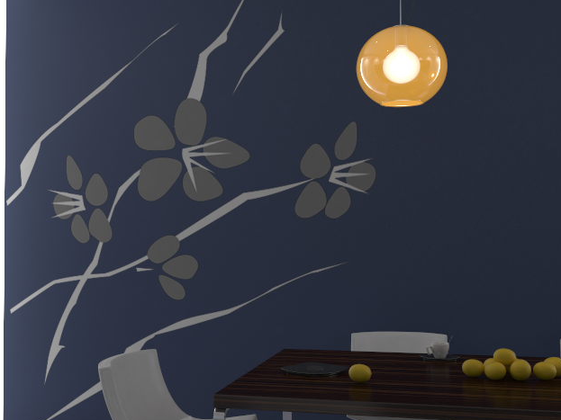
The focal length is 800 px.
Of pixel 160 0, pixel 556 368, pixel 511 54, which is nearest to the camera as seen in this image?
pixel 556 368

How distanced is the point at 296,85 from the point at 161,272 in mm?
1440

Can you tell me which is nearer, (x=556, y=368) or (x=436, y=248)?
(x=556, y=368)

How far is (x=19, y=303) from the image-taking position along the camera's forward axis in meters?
5.25

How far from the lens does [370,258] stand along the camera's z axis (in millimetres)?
4743

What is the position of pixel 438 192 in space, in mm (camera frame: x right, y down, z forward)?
(911, -100, 4669)

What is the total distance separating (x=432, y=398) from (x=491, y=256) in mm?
2049

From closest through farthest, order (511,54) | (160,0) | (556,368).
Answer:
(556,368), (511,54), (160,0)

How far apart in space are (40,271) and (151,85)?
4.69 feet

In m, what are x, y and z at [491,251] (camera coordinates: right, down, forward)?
(1.20, 0.23, 4.60)

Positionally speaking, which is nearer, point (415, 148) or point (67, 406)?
point (415, 148)

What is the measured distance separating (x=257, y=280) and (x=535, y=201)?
1680mm

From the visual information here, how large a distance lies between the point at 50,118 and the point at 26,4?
0.80 metres

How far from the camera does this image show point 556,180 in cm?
453

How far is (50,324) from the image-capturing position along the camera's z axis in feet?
17.0

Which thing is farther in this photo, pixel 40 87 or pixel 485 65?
pixel 40 87

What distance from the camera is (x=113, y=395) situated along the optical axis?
3237mm

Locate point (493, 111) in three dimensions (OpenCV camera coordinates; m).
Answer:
(1.22, -0.57, 4.61)

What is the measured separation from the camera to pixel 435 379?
305cm

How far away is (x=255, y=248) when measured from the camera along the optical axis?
4902 mm

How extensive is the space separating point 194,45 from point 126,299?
1.68 metres

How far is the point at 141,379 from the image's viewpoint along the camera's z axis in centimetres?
360

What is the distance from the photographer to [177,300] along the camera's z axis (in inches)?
197
